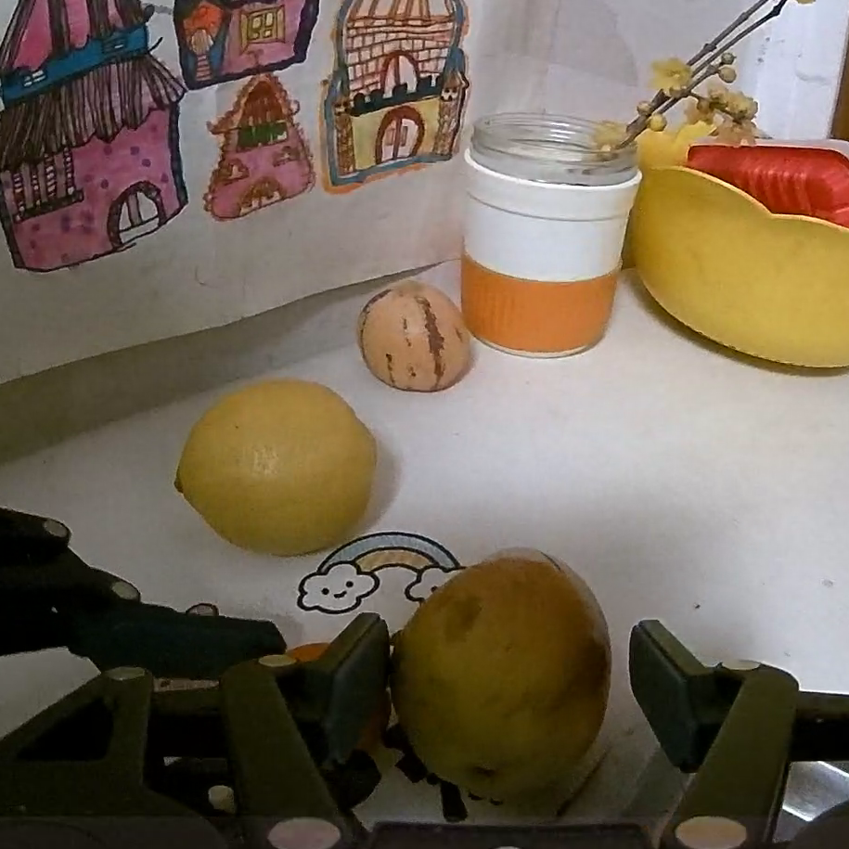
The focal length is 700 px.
greater camera distance (the tan fruit at (276, 468), the white-and-orange jar): the white-and-orange jar
the white-and-orange jar real width: 2.9 in
est. distance the yellow bowl at (777, 288) to the tan fruit at (276, 468): 9.3 in
